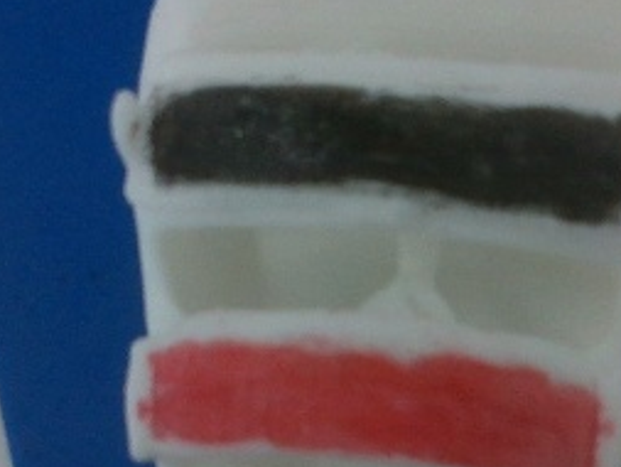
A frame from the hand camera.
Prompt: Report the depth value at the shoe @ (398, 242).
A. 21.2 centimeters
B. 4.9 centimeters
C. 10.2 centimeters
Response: C

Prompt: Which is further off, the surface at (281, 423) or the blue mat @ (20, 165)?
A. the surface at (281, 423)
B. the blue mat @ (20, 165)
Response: B

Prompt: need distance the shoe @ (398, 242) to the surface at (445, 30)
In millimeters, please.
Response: 20 millimeters

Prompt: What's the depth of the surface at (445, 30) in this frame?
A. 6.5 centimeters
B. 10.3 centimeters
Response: B

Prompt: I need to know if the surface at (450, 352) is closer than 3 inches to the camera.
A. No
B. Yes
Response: A

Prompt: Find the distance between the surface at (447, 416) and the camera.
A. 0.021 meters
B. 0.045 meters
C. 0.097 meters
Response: C

